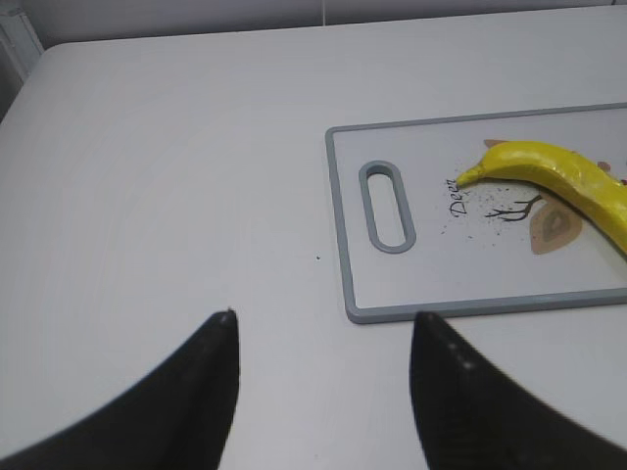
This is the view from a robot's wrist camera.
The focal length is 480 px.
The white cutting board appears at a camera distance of 15.7 inches.
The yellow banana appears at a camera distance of 16.3 inches.
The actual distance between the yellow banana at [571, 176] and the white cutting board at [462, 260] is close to 4.8 inches.
